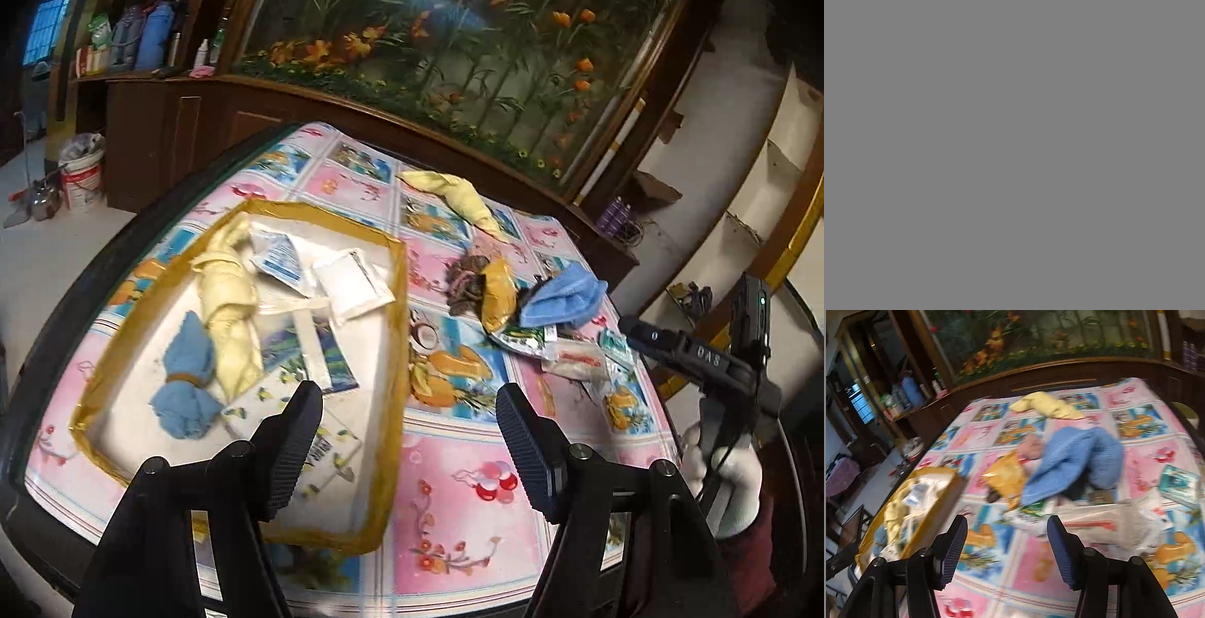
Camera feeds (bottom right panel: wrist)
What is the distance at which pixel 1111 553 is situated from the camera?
16.9 cm

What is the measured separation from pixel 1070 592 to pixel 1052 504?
0.123 metres

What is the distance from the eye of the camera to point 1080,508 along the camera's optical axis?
0.213m

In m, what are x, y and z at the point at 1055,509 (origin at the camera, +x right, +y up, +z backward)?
(0.055, -0.061, -0.227)

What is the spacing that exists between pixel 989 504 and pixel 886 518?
0.238 meters

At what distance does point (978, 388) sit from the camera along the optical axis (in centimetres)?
132.4

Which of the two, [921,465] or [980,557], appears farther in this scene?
[921,465]

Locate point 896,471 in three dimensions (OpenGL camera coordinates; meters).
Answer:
(-1.774, -0.087, -2.146)

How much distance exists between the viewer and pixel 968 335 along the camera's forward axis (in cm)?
106.1

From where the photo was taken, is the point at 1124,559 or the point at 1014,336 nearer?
the point at 1124,559

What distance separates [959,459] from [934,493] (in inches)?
4.96

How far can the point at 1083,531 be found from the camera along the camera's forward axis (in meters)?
0.201

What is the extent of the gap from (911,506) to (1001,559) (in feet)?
0.801

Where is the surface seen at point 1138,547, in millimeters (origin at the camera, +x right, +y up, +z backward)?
(158, -102, -158)

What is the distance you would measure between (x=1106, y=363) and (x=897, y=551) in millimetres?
1389

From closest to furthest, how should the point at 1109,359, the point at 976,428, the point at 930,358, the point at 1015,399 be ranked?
1. the point at 976,428
2. the point at 1015,399
3. the point at 1109,359
4. the point at 930,358

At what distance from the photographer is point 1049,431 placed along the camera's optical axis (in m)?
0.398

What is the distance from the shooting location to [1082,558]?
0.068 metres

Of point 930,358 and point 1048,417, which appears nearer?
point 1048,417

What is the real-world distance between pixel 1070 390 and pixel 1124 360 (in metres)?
0.782

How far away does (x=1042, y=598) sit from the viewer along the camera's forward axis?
0.154 m

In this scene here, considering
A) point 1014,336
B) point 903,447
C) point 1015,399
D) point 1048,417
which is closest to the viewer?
point 1048,417

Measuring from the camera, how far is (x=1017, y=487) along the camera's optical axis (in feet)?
0.827
